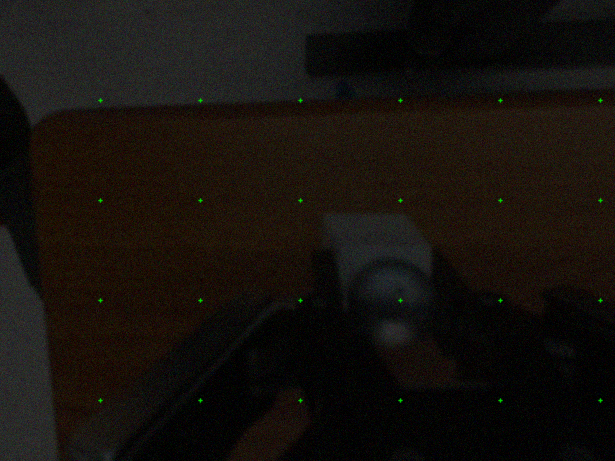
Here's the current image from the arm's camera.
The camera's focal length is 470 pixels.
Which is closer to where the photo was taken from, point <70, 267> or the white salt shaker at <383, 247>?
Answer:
I'd say the white salt shaker at <383, 247>.
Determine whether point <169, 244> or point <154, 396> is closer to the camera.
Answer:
point <154, 396>
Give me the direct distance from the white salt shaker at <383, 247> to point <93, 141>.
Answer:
That's roughly 6.0 inches.
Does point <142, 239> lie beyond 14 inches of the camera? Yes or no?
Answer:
no
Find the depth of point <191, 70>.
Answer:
That's 37.4 inches.
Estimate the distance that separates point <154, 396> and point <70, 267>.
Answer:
6.8 inches or so.
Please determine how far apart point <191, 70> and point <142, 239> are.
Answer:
I get 31.9 inches.
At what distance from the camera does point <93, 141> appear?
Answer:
Estimated at 8.8 inches.
